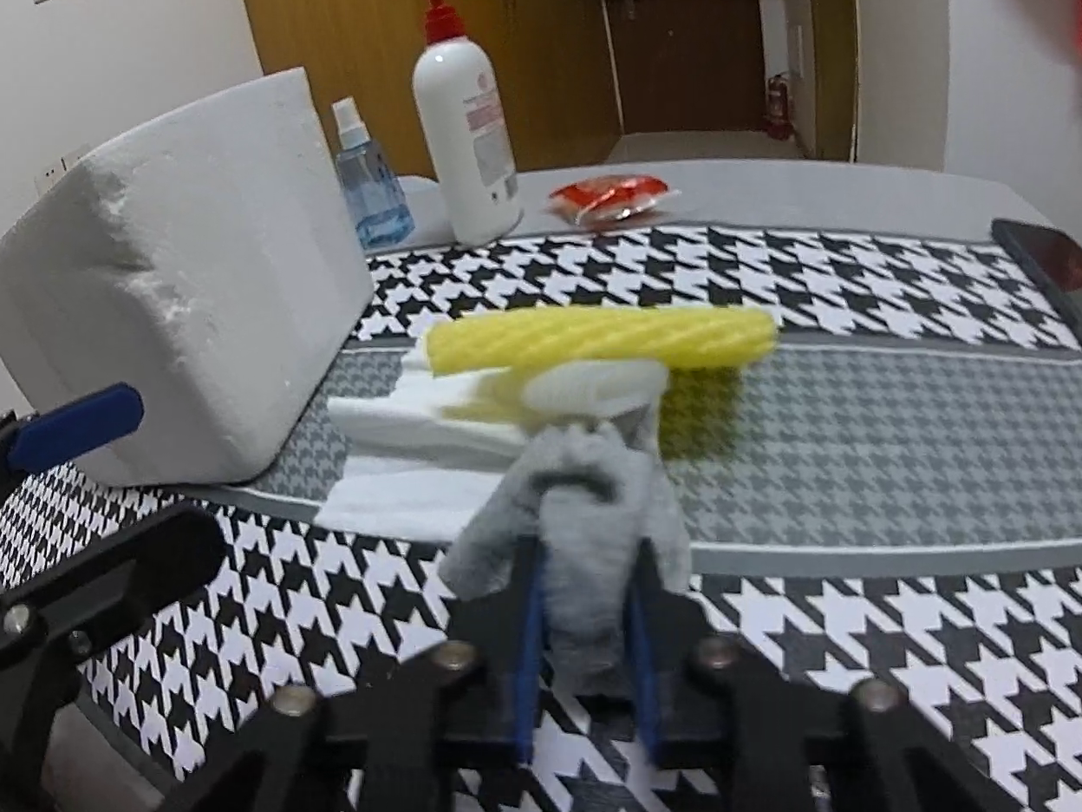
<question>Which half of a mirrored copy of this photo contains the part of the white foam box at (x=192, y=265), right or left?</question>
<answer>right</answer>
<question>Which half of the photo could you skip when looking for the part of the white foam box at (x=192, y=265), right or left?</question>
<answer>right</answer>
